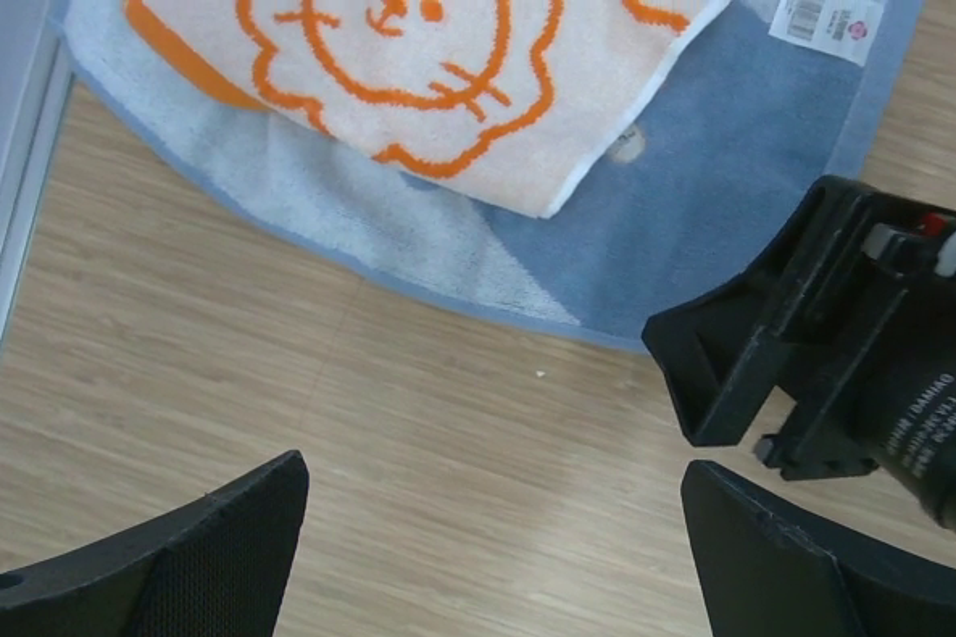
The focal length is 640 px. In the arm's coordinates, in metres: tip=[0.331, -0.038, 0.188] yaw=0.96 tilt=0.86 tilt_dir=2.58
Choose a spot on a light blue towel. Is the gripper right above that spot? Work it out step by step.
Light blue towel: at (758, 113)
Going straight down, the gripper lands at: (525, 421)
Offset right in the picture ≈ 0.116 m
Offset up in the picture ≈ 0.153 m
Picture right, in the arm's axes = (cos(yaw), sin(yaw)) = (cos(0.96), sin(0.96)) = (0.574, 0.819)
Picture up, in the arm's axes = (-sin(yaw), cos(yaw)) = (-0.819, 0.574)
Move = offset right * picture right + offset up * picture up = 0.116 * (0.574, 0.819) + 0.153 * (-0.819, 0.574) = (-0.059, 0.183) m
Goal = tip + move = (0.331, -0.038) + (-0.059, 0.183) = (0.272, 0.145) m
Distance to move = sqrt((-0.059)^2 + 0.183^2) = 0.192 m
Lined up (within 0.02 m)? 0.192 >= 0.02, so no
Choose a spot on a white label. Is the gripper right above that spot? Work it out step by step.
White label: at (840, 28)
Going straight down, the gripper lands at: (525, 421)
Offset right in the picture ≈ 0.156 m
Offset up in the picture ≈ 0.194 m
Picture right, in the arm's axes = (cos(yaw), sin(yaw)) = (cos(0.96), sin(0.96)) = (0.574, 0.819)
Picture up, in the arm's axes = (-sin(yaw), cos(yaw)) = (-0.819, 0.574)
Move = offset right * picture right + offset up * picture up = 0.156 * (0.574, 0.819) + 0.194 * (-0.819, 0.574) = (-0.069, 0.239) m
Goal = tip + move = (0.331, -0.038) + (-0.069, 0.239) = (0.262, 0.201) m
Distance to move = sqrt((-0.069)^2 + 0.239^2) = 0.249 m
Lined up (within 0.02 m)? 0.249 >= 0.02, so no
